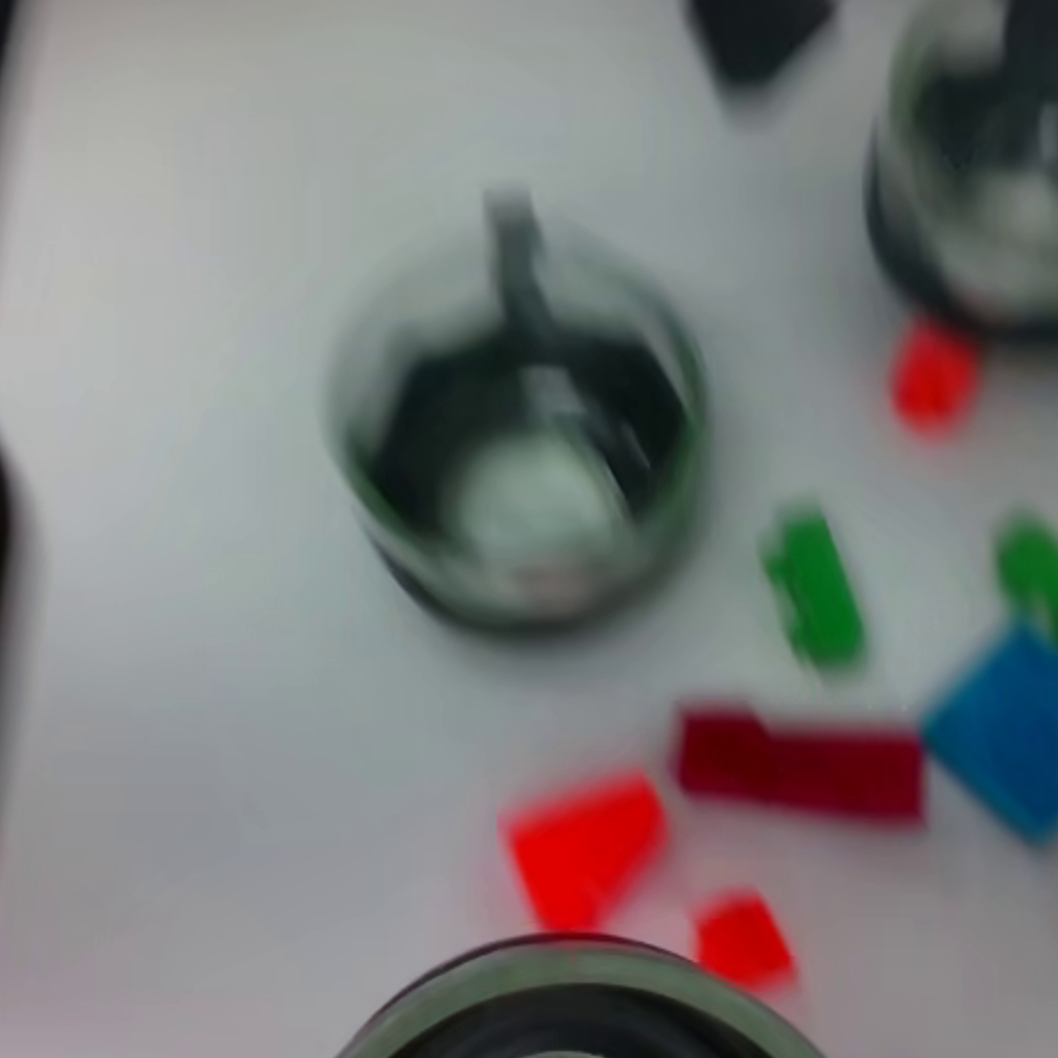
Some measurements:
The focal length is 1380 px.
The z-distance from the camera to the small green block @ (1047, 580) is eleven inches.
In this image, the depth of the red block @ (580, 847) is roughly eleven inches.
